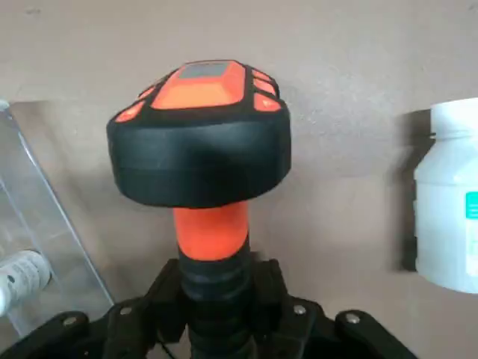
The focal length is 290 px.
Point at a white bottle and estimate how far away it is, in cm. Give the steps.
Location: (25, 274)
Opposite edges: (4, 260), (28, 296)
Size in the image = sqrt((28 - 4)^2 + (296 - 260)^2) = 43 px
Actual size ≈ 2.7 cm
Depth = focal length * actual size / size in the image = 290 * 2.7 / 43 = 18.2 cm
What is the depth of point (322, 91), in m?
0.177
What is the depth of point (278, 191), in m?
0.186
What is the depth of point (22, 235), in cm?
19.6
